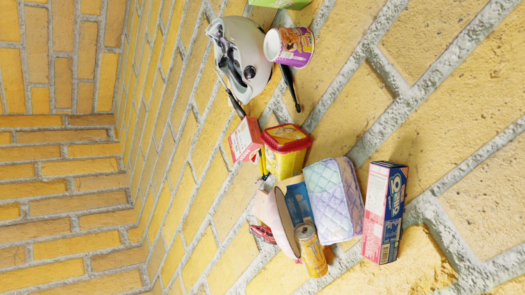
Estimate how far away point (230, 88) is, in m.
1.330
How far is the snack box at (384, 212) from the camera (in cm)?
76.8
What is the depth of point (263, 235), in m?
1.173
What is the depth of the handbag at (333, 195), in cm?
88.0
